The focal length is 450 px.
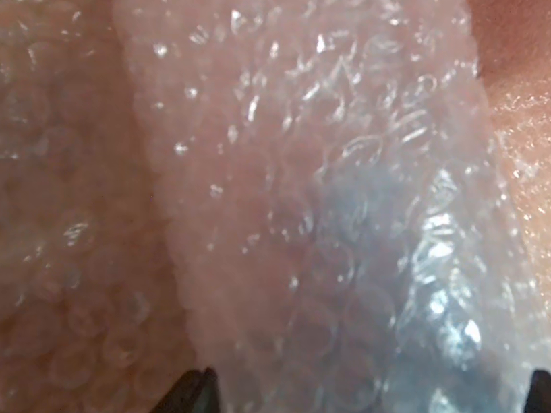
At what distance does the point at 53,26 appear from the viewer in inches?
4.64

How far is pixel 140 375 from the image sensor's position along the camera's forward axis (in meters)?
0.129

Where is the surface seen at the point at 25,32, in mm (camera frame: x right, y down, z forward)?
(-57, -39, 116)

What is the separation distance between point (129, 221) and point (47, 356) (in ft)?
0.103

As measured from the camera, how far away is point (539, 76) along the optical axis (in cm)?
19.3

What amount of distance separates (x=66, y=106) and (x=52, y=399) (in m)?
0.063

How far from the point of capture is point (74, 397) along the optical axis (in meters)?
0.124

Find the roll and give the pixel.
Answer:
(279,61)

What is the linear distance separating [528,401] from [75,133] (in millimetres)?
116

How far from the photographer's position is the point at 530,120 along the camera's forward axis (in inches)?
7.50

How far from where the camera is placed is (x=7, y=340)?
11.8cm

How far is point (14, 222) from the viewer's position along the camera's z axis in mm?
118

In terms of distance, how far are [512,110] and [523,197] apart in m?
0.038

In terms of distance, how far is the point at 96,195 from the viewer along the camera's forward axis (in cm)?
12.4

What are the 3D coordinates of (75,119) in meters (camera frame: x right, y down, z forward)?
(-0.047, -0.021, 0.121)
